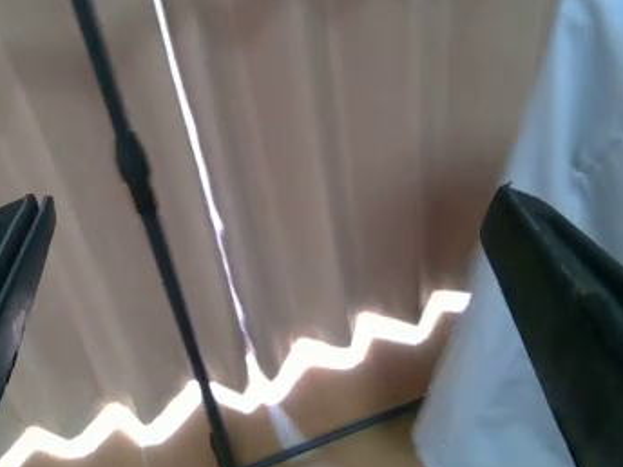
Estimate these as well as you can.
Measured from the camera, the spot at (138, 225) is 99.8 cm away.
Measured from the camera, the spot at (279, 366) is 131.4 cm away.
Measured from the camera, the spot at (142, 268) is 105.3 cm away.
Measured from the camera, the spot at (2, 47) is 74.0 cm away.
Measured from the camera, the spot at (426, 162) is 110.7 cm away.
Measured from the camera, the spot at (297, 375) is 131.8 cm away.
The distance from the camera to the spot at (368, 35) is 92.4 cm.
